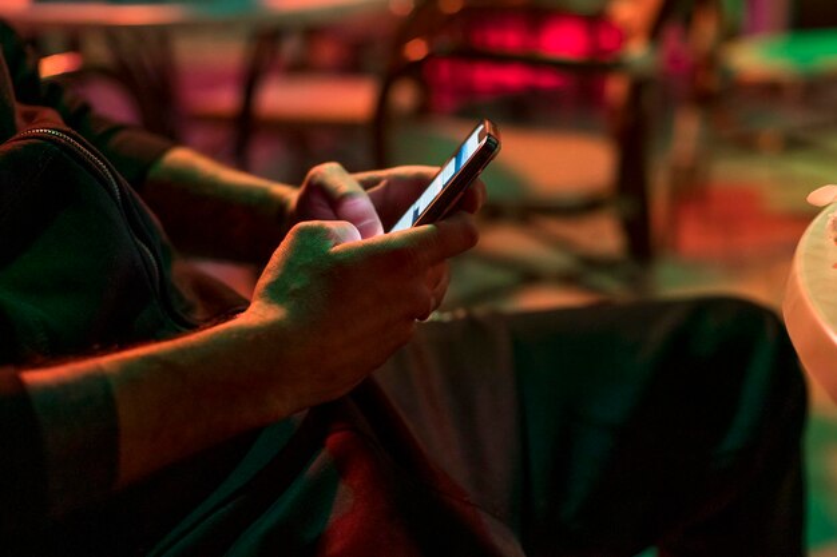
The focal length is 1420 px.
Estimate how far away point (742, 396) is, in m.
1.02
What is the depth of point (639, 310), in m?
1.10
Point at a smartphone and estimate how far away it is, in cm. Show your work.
Pixel: (453, 176)
Edge pixels: (393, 231), (496, 127)
Apparent span = sqrt((496 - 393)**2 + (231 - 127)**2) = 146 px
True span ~ 9.9 cm
Distance from the camera = focal length * true span / apparent span = 1420 * 9.9 / 146 = 96.3 cm
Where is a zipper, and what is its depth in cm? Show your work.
Pixel: (122, 207)
Edge pixels: (60, 130), (191, 327)
Apparent span = sqrt((191 - 60)**2 + (327 - 130)**2) = 237 px
True span ~ 15.5 cm
Distance from the camera = focal length * true span / apparent span = 1420 * 15.5 / 237 = 92.9 cm
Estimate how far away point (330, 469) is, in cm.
91.1
